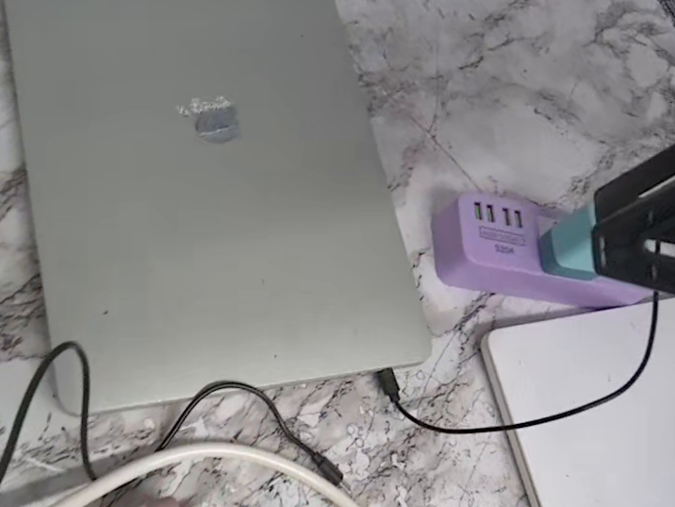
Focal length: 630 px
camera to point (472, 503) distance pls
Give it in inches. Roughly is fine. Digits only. 14
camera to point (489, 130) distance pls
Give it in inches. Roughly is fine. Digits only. 19
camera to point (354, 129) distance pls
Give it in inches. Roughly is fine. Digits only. 16
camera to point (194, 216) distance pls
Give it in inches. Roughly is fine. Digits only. 13
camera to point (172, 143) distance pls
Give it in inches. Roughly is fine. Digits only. 14
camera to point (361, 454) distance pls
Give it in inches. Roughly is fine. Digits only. 13
